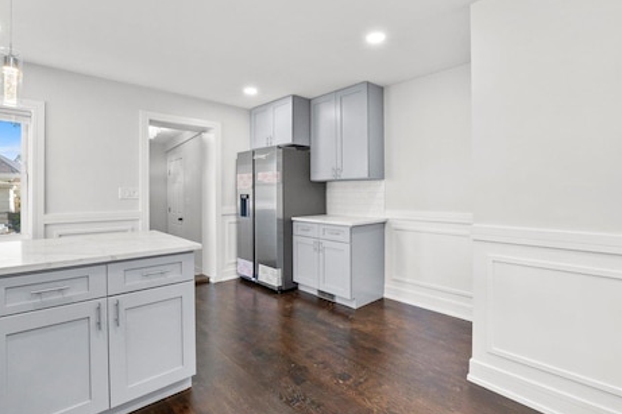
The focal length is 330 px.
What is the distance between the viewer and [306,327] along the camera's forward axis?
120 inches

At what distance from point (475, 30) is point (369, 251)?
2.31 m

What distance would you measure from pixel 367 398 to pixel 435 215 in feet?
6.60

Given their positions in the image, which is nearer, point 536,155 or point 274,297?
point 536,155

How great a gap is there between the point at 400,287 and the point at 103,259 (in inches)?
117

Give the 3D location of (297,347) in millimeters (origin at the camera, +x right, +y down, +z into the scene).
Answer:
(-103, 1099, 2652)

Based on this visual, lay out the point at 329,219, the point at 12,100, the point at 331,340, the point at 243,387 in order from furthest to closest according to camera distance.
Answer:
1. the point at 329,219
2. the point at 331,340
3. the point at 243,387
4. the point at 12,100

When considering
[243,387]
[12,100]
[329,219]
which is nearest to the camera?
[12,100]

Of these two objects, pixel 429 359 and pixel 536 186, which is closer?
pixel 536 186

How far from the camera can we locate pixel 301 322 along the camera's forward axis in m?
3.13

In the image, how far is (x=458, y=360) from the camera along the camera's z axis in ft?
8.01

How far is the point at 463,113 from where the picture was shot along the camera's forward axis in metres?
3.18

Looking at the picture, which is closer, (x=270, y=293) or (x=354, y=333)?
(x=354, y=333)

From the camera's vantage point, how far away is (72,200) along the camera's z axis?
3313 mm

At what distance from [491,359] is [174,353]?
1933 millimetres

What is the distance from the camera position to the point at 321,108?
4.12 meters

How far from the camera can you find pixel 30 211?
311 cm

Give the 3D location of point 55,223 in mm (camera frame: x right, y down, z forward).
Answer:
(-2432, 152, 3206)

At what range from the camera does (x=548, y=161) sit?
6.06ft

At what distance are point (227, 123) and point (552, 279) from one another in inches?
156

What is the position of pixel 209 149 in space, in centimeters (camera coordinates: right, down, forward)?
(-137, -79, 452)

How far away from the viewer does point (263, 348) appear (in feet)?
8.65

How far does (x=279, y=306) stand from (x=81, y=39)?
9.69 ft
